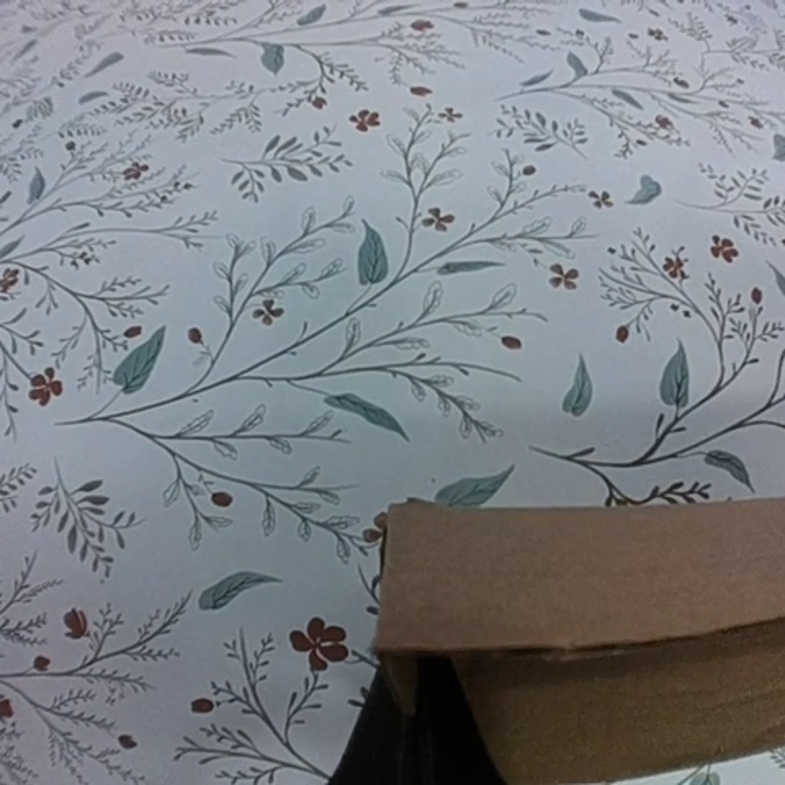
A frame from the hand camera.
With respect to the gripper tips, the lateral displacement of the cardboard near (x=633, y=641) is 3.2 cm right.
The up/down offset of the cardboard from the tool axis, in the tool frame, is 2.3 cm up.
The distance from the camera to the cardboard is 7.1 cm.
